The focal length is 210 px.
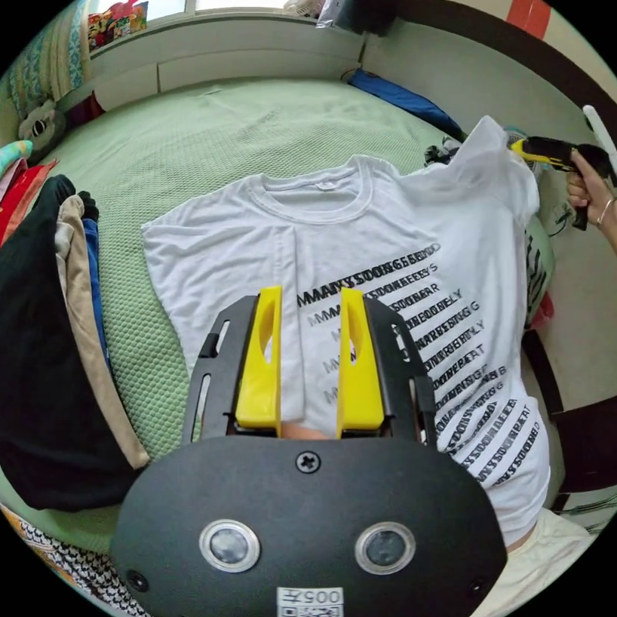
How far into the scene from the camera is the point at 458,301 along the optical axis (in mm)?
242

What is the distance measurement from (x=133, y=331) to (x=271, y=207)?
8.73 inches

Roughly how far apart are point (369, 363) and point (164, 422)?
0.644 feet

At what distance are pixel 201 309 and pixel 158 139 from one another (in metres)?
0.48

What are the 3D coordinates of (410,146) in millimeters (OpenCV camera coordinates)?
(276, -437, 435)

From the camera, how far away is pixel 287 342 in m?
0.20

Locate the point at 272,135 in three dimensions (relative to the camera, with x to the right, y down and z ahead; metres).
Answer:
(-0.076, -0.356, 0.349)

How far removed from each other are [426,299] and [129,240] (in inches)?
15.24

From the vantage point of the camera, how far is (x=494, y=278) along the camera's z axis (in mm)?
244

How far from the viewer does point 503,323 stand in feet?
0.75

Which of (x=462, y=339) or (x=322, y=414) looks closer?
(x=322, y=414)

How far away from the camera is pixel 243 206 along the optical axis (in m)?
0.25

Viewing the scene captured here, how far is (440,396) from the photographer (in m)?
0.20

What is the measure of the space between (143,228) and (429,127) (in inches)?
42.03

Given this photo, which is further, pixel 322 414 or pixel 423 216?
pixel 423 216

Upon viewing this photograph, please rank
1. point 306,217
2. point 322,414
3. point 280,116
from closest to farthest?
point 322,414, point 306,217, point 280,116

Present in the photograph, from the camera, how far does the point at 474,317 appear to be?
23.5cm

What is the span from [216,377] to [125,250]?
254mm

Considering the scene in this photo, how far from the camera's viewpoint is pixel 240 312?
10.0 cm

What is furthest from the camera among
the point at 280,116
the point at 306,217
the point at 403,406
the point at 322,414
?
the point at 280,116

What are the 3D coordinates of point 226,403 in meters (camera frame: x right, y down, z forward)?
(-0.028, 0.033, 0.067)

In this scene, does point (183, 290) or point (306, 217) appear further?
point (306, 217)

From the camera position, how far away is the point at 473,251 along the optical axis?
0.27 m
